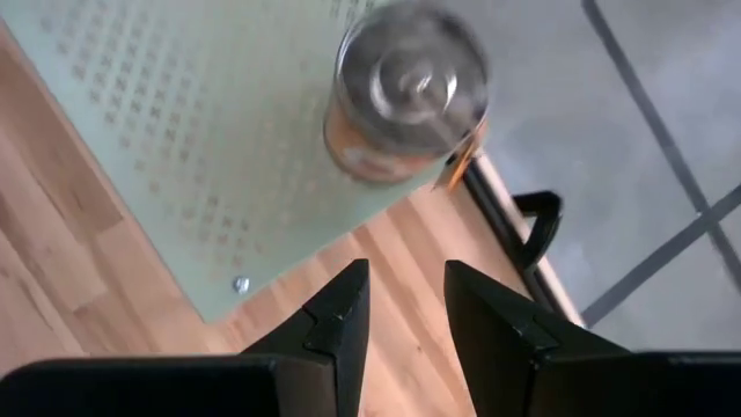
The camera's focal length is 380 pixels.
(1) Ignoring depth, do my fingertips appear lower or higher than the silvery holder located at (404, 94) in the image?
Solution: lower
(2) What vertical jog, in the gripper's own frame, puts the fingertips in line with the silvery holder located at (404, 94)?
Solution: up by 4.4 cm
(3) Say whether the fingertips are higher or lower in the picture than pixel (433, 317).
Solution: higher
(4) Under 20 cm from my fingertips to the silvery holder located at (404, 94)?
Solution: yes
